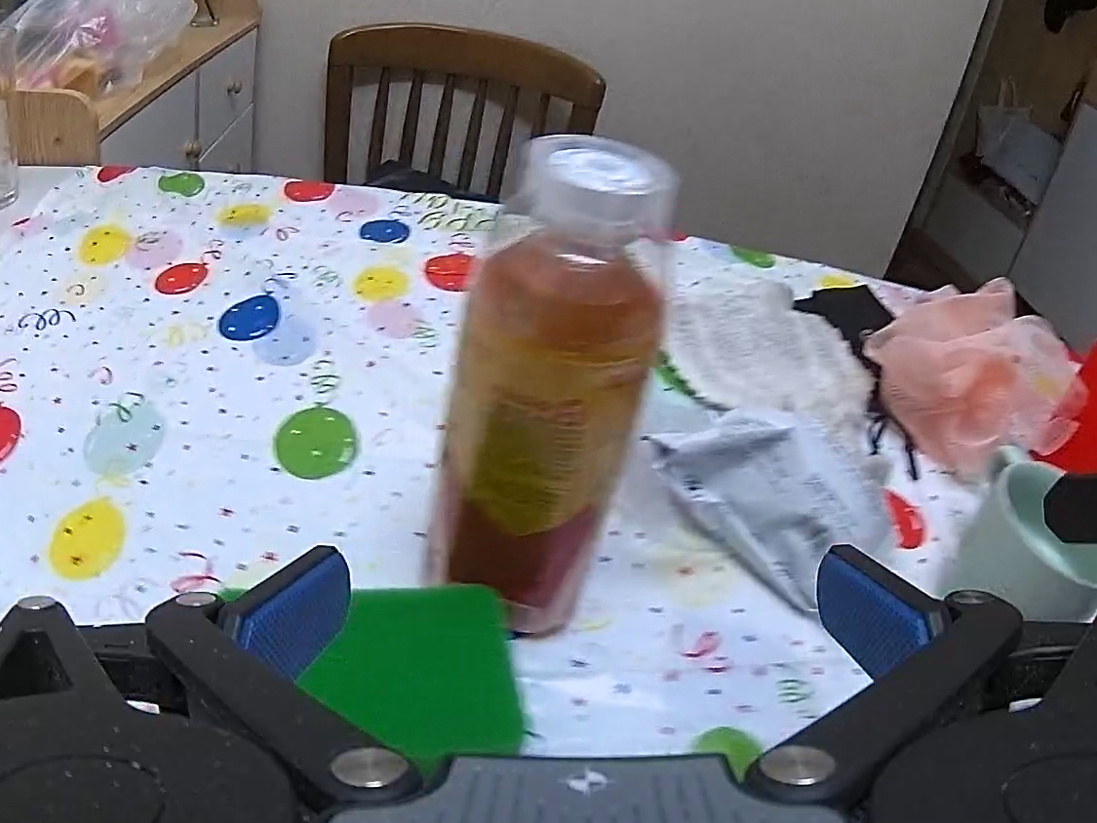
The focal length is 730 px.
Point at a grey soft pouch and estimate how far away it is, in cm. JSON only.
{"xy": [768, 499], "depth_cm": 33.2}
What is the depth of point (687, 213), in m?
1.343
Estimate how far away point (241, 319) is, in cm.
40.7
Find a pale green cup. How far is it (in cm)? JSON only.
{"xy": [1032, 548], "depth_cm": 27.8}
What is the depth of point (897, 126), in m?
1.279
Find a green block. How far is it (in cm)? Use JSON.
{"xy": [417, 665], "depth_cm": 23.0}
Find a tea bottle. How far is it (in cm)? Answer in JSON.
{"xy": [554, 390], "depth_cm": 21.4}
